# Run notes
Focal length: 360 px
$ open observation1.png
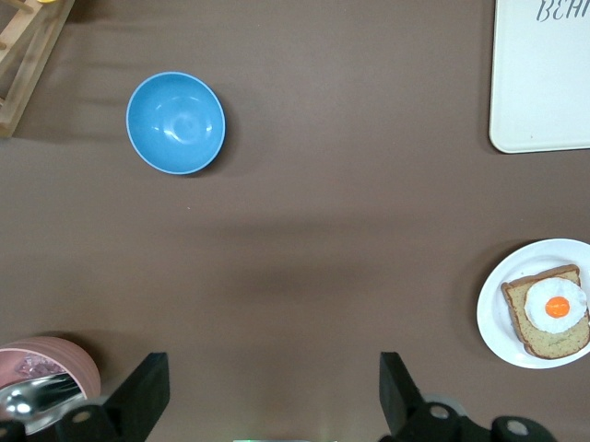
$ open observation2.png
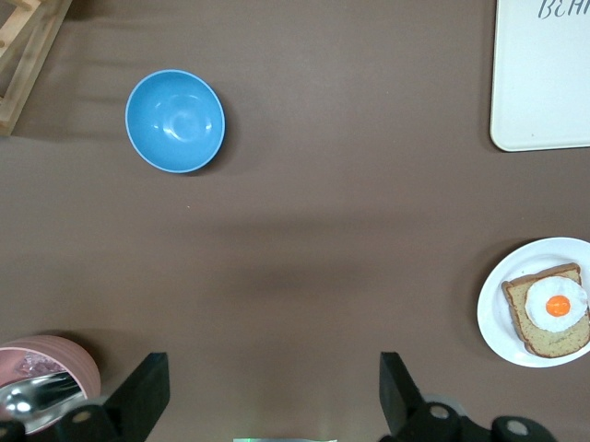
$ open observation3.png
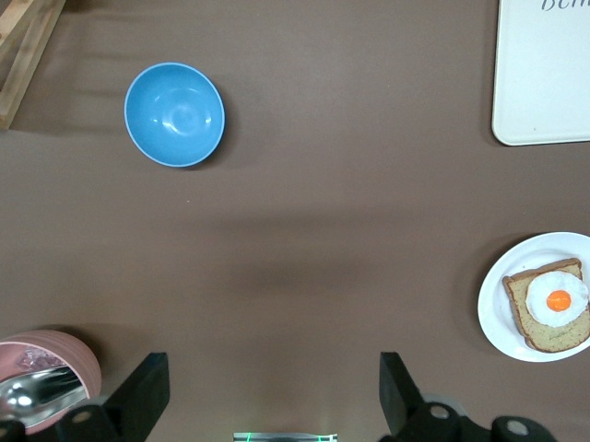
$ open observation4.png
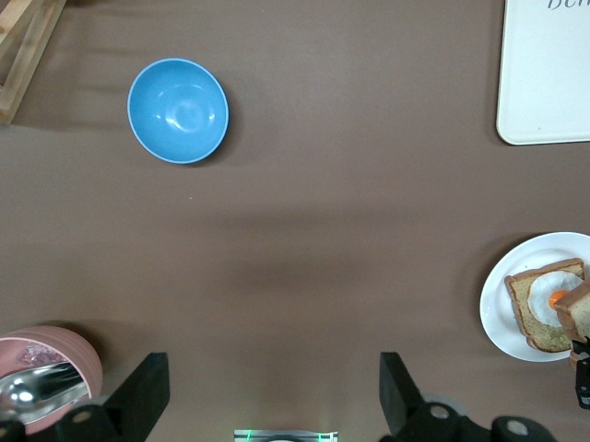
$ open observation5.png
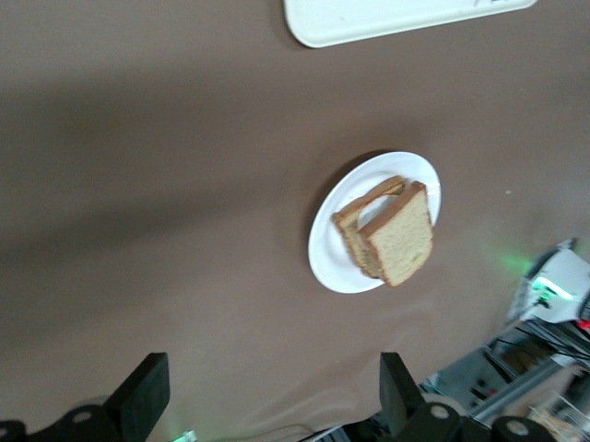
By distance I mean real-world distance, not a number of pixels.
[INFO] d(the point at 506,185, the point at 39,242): 72.6 centimeters
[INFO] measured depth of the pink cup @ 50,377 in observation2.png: 60.4 centimeters
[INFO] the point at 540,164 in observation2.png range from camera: 54.1 centimeters
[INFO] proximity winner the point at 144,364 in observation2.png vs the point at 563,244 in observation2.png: the point at 144,364 in observation2.png
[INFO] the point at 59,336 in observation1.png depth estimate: 61.7 centimeters
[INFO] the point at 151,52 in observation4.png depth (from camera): 50.7 centimeters
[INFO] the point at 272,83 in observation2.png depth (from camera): 52.0 centimeters
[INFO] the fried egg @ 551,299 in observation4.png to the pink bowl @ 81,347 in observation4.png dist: 76.1 centimeters
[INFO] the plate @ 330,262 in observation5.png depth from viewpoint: 51.5 centimeters
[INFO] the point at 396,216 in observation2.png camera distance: 56.2 centimeters
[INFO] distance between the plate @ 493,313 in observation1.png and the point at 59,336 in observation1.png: 74.0 centimeters
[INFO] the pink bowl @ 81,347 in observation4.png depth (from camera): 58.4 centimeters
